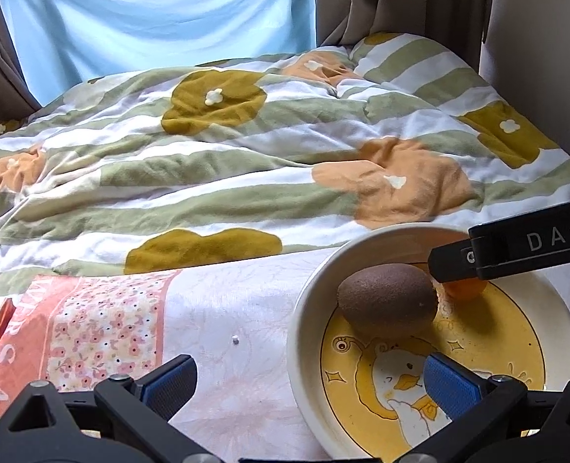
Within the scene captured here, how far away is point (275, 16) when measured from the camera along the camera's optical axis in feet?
3.945

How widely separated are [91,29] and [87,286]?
1.262 m

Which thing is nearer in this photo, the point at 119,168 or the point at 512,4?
the point at 119,168

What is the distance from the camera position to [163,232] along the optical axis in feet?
1.972

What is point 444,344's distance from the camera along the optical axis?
0.734 ft

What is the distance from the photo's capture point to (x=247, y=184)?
2.050ft

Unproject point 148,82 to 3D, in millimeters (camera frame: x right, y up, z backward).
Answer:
(-379, 421, -914)

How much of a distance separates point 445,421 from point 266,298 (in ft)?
0.504

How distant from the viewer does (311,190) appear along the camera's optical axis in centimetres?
59.9

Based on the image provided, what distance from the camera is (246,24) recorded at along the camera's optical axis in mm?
1208

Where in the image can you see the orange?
(462, 288)

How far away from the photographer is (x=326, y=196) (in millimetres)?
589

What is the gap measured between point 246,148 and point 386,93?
332 mm

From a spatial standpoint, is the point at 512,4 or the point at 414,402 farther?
the point at 512,4

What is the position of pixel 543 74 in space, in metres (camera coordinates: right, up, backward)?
(0.765, 0.512, -0.837)

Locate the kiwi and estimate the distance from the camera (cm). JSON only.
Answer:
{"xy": [386, 302], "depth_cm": 21.4}

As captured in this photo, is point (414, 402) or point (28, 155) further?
point (28, 155)

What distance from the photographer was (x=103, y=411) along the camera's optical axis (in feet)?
0.264

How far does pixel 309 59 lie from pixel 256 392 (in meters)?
1.010
